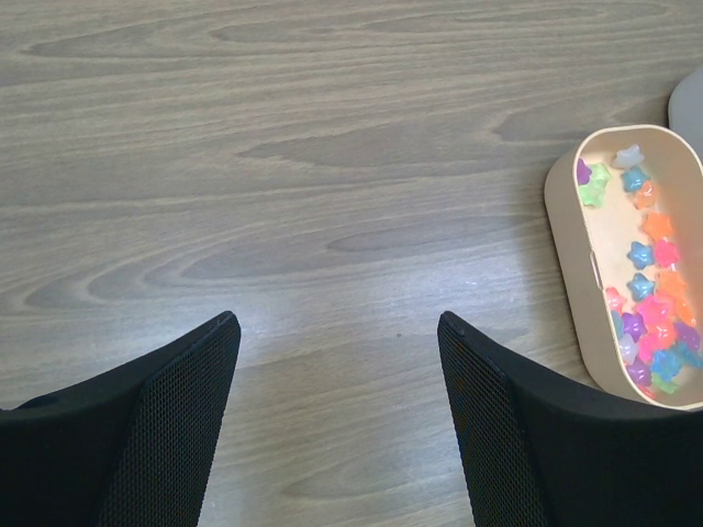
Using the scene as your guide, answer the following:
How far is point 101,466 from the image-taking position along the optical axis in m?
0.071

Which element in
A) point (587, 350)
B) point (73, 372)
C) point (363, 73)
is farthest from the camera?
point (363, 73)

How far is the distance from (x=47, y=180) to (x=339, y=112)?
19.8 centimetres

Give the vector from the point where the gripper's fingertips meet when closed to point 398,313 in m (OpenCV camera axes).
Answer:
(0.036, 0.012, 0.143)

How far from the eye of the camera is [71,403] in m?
0.074

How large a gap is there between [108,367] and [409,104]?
271 millimetres

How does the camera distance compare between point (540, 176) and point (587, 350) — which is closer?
point (587, 350)

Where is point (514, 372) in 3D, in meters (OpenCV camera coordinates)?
(0.034, 0.022, 0.091)

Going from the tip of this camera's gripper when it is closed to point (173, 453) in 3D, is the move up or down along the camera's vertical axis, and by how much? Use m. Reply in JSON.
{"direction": "down", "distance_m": 0.024}

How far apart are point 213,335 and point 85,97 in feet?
0.824

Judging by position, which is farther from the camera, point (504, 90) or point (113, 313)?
point (504, 90)

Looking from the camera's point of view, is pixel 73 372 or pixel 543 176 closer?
pixel 73 372

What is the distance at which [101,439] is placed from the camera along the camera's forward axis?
71 mm

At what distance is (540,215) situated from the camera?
321 mm

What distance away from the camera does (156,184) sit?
0.925 feet

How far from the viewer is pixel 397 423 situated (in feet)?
0.917

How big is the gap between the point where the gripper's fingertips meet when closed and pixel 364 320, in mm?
140

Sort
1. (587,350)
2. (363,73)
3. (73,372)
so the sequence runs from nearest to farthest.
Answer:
(73,372)
(587,350)
(363,73)

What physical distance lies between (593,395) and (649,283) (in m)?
0.296

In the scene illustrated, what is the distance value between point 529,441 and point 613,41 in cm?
40.9

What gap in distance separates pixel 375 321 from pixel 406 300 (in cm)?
2.6

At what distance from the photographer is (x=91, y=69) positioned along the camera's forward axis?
11.36 inches

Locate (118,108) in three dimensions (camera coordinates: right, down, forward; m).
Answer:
(-0.159, -0.108, 0.287)

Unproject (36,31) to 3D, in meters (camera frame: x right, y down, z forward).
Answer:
(-0.214, -0.160, 0.288)

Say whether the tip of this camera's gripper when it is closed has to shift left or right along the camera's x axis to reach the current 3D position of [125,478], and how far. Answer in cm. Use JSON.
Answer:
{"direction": "left", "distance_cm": 3.6}

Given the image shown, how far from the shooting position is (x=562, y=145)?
0.334 metres

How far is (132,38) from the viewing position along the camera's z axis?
0.297 m
